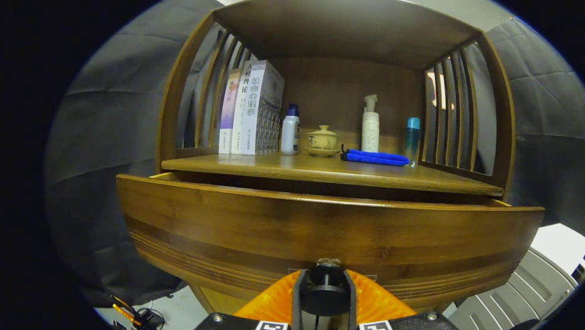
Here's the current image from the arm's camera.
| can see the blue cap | Yes. |
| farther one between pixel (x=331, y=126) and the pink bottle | No pink bottle in view. |
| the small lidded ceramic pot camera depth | 43.8cm. |
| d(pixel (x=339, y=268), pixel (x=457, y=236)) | 11.0cm. |
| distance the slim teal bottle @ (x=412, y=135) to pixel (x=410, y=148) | 4.0cm. |
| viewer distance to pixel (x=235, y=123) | 42.7cm. |
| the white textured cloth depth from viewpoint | No white textured cloth in view. |
